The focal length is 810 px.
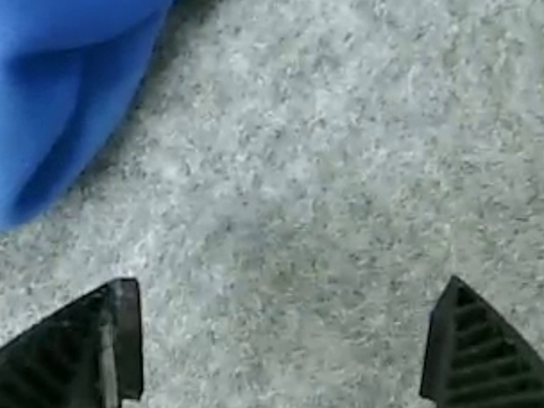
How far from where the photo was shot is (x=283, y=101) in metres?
0.156

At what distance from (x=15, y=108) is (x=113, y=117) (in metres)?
0.031

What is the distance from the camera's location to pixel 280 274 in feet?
0.535

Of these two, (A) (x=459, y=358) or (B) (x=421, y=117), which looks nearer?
(A) (x=459, y=358)

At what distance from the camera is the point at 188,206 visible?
158 mm

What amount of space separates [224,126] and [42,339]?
60mm

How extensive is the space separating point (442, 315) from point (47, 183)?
0.065m

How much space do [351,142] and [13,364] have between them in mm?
81

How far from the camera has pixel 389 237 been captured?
16.5 centimetres

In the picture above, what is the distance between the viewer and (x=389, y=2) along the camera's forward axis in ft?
0.511

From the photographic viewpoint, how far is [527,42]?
0.161 m

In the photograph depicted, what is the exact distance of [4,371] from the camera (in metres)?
0.103

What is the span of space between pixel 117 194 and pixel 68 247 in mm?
14

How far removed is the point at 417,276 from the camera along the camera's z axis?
16.7 centimetres

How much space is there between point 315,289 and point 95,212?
4.6 cm

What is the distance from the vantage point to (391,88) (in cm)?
15.9

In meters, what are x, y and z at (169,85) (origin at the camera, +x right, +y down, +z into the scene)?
(-0.019, -0.023, 0.153)

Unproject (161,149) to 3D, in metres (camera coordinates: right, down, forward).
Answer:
(-0.021, -0.010, 0.155)

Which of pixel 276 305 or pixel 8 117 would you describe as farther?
pixel 276 305

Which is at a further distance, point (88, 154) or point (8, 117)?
point (88, 154)

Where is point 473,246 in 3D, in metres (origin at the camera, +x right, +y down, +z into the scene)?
(0.039, 0.008, 0.168)
